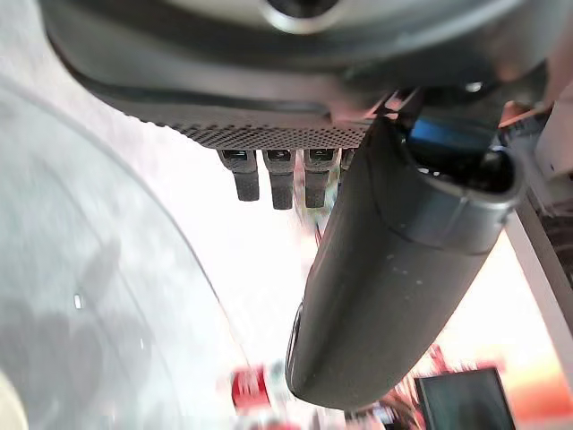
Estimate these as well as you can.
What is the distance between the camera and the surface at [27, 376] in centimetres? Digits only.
19.7
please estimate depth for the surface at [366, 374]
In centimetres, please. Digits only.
7.8
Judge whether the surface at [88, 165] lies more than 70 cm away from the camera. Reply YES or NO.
NO.
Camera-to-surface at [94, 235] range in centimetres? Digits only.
27.9
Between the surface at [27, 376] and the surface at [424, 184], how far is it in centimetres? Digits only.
29.2
